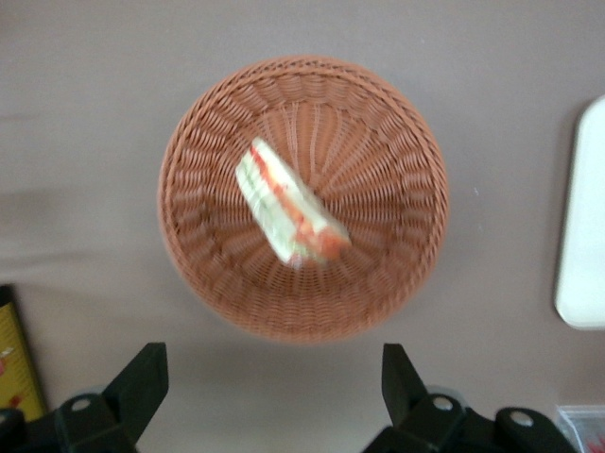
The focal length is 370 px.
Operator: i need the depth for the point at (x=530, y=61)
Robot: 378 mm
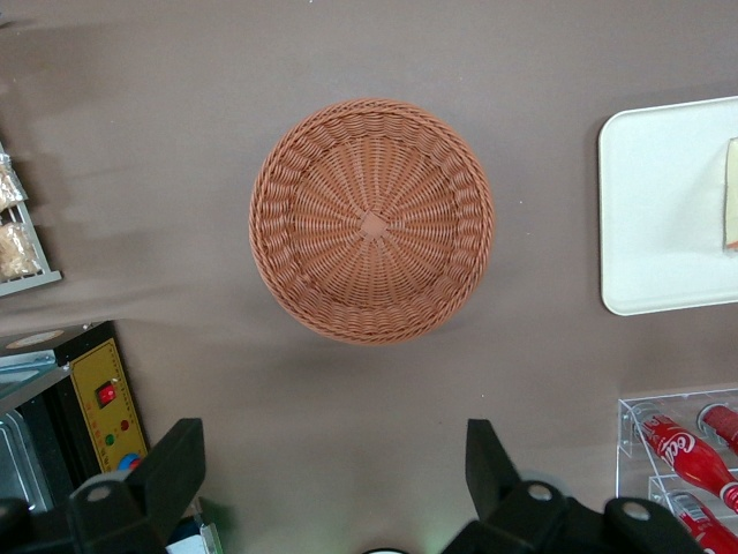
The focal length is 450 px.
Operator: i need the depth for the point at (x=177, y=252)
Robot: 597 mm
